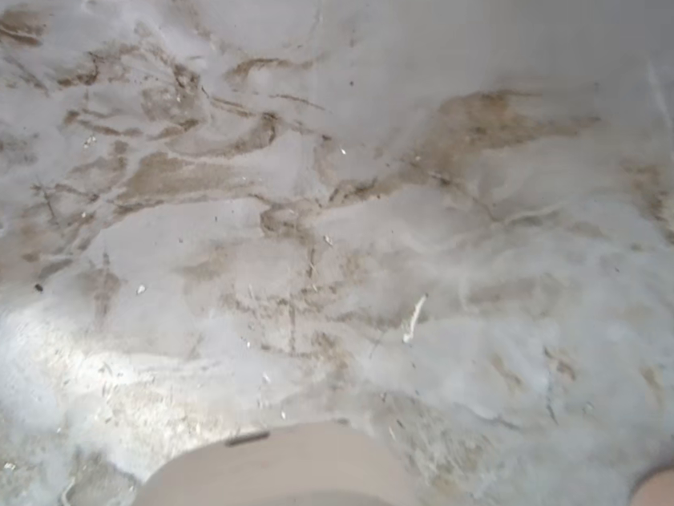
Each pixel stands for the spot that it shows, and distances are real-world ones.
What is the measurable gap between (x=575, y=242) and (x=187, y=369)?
0.521 ft

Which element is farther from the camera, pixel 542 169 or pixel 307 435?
pixel 542 169

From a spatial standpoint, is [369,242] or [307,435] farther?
[369,242]

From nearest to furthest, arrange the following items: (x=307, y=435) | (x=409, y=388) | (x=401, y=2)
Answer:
(x=307, y=435)
(x=401, y=2)
(x=409, y=388)

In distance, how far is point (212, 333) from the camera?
217 mm

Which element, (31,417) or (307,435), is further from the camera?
(31,417)

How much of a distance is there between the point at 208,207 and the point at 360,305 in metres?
0.07

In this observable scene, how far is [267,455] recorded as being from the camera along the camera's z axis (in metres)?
0.09

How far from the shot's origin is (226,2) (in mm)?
197

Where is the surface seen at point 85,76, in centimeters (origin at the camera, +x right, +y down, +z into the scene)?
(-10.0, -6.5, 20.0)

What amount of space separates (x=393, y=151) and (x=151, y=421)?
145 mm

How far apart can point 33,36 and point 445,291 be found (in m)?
0.19

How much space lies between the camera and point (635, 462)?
22.7 cm

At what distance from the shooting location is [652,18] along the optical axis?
201mm

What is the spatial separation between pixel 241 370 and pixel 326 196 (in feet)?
0.25

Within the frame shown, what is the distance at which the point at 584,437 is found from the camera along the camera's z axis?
225 mm

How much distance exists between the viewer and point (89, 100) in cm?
20.2

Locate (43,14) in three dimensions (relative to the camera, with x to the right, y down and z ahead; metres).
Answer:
(-0.115, -0.087, 0.196)

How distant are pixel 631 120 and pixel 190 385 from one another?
193mm

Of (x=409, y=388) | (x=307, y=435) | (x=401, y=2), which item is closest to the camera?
(x=307, y=435)

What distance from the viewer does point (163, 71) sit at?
0.20 metres

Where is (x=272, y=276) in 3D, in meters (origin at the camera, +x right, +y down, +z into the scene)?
(-0.027, 0.009, 0.214)

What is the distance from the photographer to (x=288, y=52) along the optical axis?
20.0cm
